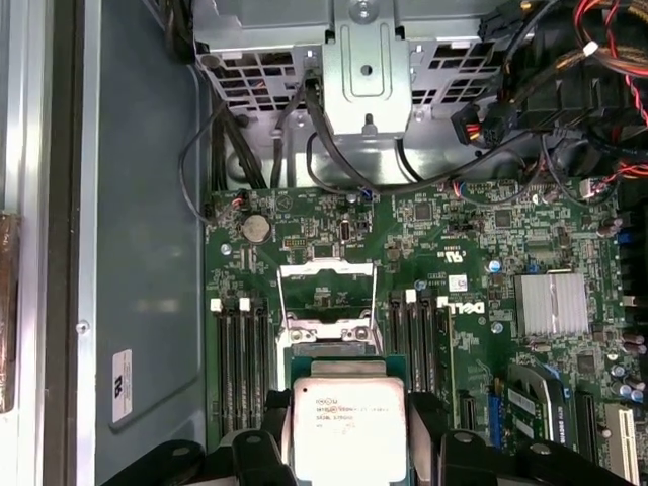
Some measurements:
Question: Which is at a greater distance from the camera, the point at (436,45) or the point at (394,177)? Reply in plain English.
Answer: It's the point at (394,177).

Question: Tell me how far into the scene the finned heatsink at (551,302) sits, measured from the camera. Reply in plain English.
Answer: 27.6 cm or so.

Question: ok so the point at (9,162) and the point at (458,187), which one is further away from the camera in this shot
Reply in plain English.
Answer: The point at (458,187) is the more distant one.

